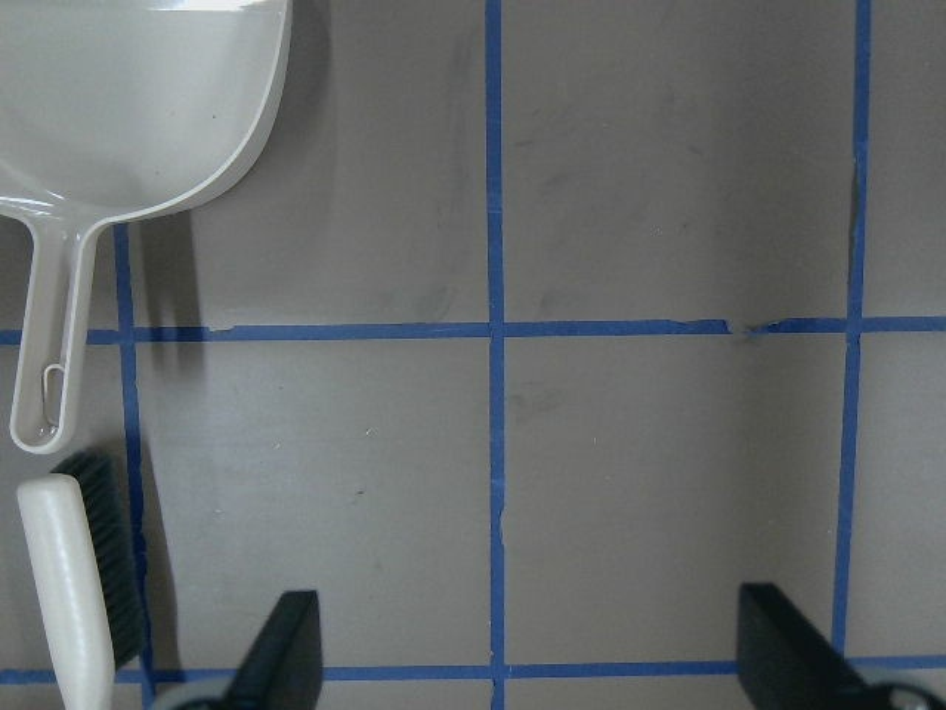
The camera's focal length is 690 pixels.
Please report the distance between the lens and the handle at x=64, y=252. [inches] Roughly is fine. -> 15 in
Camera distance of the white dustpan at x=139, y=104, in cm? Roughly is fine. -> 43 cm
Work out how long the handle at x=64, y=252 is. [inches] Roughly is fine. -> 5 in
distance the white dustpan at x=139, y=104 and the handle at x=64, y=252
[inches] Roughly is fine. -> 5 in
